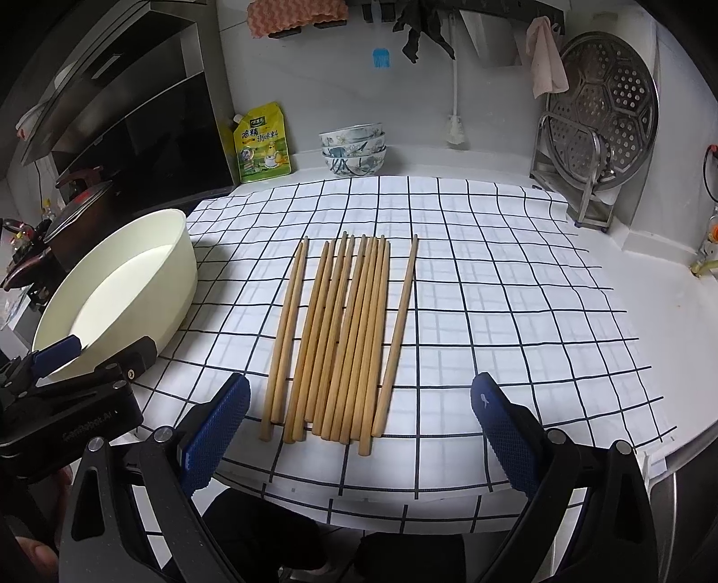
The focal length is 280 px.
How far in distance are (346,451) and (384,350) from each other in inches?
3.45

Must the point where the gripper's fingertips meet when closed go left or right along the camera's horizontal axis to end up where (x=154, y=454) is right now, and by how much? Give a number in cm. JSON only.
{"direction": "left", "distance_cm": 5.9}

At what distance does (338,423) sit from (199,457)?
0.124 metres

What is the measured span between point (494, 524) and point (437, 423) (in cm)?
8.7

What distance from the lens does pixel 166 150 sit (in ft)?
1.495

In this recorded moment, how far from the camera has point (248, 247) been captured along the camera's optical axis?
35.0cm

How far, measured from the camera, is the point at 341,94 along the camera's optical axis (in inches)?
17.32

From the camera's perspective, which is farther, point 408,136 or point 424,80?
point 408,136

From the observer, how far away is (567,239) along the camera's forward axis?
0.309 metres

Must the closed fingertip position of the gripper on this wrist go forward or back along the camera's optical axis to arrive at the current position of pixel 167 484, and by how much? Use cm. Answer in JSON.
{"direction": "back", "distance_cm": 8.5}

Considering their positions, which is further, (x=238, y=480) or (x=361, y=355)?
(x=361, y=355)

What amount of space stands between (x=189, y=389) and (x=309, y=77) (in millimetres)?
582

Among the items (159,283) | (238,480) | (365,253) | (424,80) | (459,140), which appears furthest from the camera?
(459,140)

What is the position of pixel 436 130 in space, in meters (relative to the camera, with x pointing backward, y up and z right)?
(-0.471, 0.361, 0.157)

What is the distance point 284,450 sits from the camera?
167 mm

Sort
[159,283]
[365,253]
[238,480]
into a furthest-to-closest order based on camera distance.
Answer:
[365,253]
[159,283]
[238,480]

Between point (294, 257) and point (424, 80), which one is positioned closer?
point (294, 257)

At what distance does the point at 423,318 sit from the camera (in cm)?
24.2

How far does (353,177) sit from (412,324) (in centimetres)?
30.0

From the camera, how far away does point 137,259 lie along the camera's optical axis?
1.094 ft

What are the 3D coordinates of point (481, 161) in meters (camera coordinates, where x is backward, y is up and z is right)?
(-0.494, 0.310, 0.259)

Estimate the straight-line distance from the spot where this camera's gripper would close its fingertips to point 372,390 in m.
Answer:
0.069

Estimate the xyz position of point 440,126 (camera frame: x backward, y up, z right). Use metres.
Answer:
(-0.462, 0.369, 0.165)

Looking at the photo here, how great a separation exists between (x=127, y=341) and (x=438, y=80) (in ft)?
2.069

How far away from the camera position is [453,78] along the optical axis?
1.230 feet

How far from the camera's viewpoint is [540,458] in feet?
0.188

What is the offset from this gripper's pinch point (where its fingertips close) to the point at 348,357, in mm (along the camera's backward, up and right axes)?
(-86, -4, -10)
